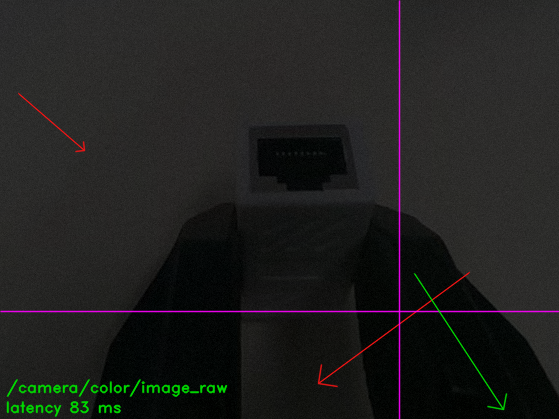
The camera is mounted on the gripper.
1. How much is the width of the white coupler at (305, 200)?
0.020 m.
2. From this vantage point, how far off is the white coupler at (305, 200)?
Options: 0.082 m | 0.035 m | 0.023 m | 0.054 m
0.082 m
